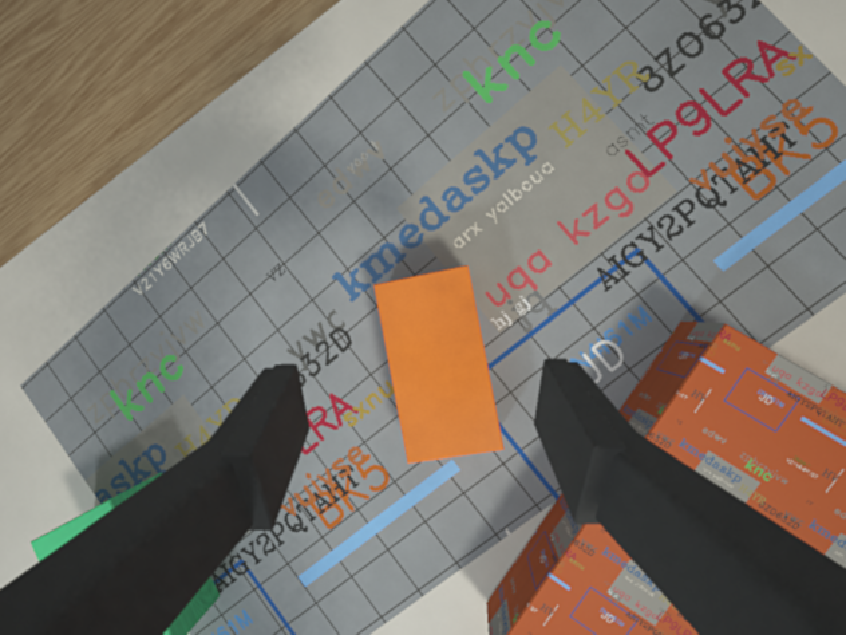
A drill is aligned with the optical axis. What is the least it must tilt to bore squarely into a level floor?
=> 7°
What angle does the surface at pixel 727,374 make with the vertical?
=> 90°
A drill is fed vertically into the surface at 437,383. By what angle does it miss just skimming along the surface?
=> 90°
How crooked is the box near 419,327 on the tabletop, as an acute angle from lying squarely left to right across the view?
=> 79°
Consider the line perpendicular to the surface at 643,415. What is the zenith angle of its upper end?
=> 90°
